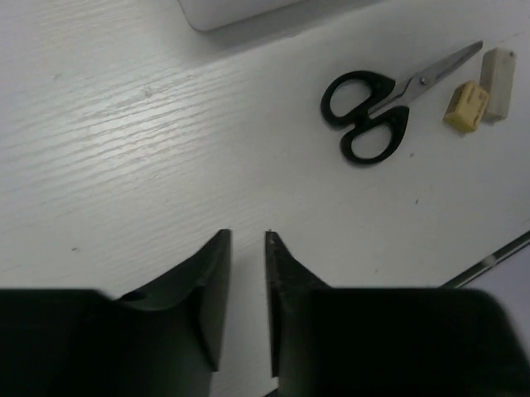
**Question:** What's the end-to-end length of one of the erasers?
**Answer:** Looks like 1.4 inches.

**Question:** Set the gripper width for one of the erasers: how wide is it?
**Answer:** Approximately 1.0 inches.

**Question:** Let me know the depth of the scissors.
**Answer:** Its depth is about 8.8 inches.

